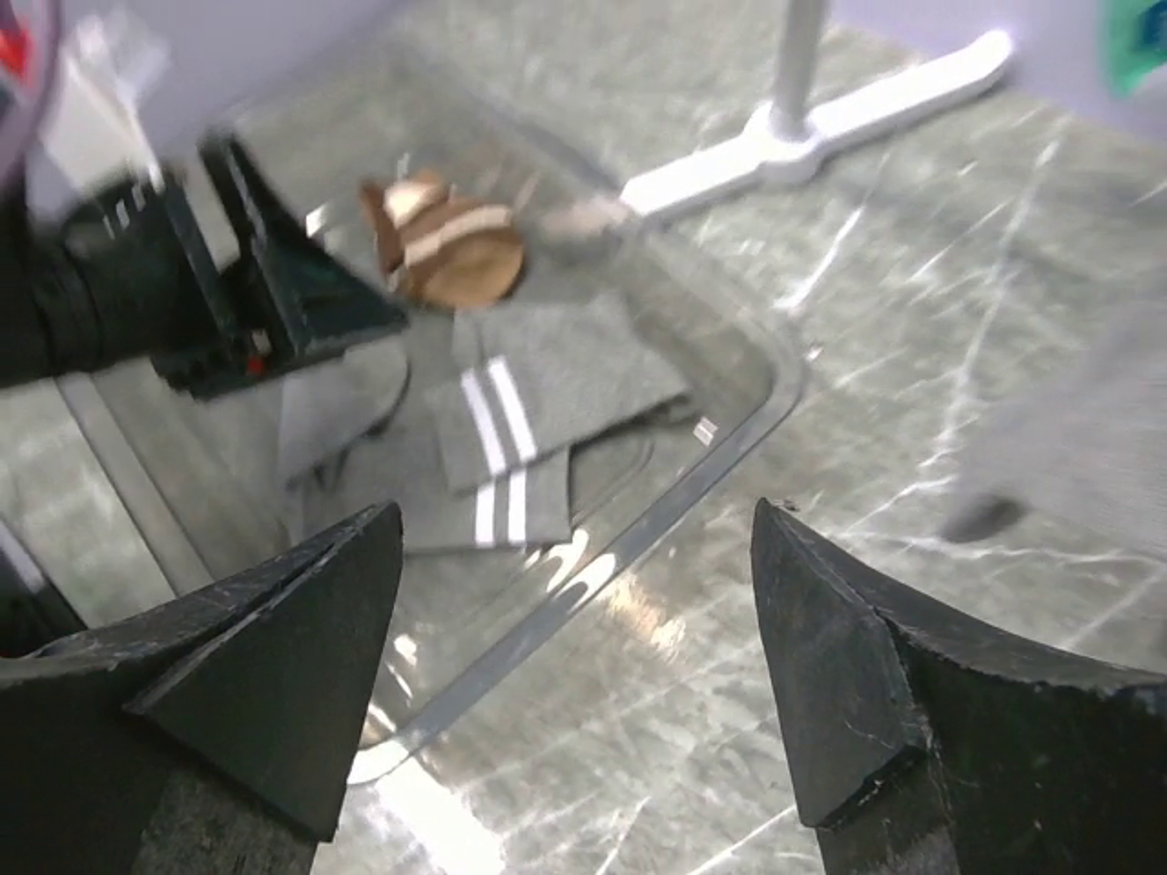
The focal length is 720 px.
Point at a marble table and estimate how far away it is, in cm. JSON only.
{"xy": [949, 329], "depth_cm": 45.3}
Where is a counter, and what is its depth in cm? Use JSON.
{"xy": [712, 657], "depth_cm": 37.9}
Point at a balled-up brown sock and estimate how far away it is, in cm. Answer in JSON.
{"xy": [447, 256], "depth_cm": 49.0}
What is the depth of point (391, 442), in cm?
44.7
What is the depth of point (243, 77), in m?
0.632
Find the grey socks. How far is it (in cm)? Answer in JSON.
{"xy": [502, 429], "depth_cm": 43.5}
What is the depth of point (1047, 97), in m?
0.533
